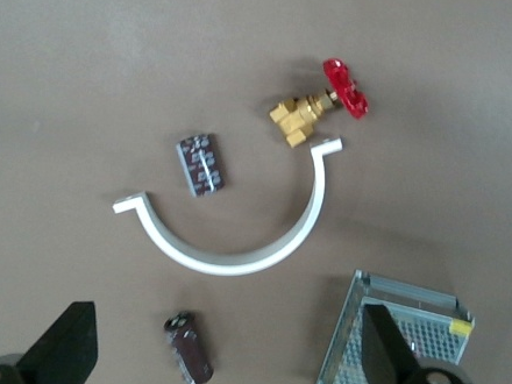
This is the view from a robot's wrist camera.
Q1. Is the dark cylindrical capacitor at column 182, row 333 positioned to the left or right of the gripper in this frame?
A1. left

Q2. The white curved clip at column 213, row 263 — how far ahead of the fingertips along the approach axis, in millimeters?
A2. approximately 226 mm

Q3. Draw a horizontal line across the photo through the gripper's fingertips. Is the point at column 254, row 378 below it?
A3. yes

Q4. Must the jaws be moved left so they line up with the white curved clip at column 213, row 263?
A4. yes

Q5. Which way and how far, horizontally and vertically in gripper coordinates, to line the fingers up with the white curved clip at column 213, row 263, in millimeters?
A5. left by 28 mm, down by 50 mm

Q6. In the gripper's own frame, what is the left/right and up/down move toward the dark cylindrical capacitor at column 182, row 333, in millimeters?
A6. left by 58 mm, down by 116 mm

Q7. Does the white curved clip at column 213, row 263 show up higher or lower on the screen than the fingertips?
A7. higher

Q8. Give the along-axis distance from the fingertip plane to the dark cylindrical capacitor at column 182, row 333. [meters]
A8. approximately 0.229 m

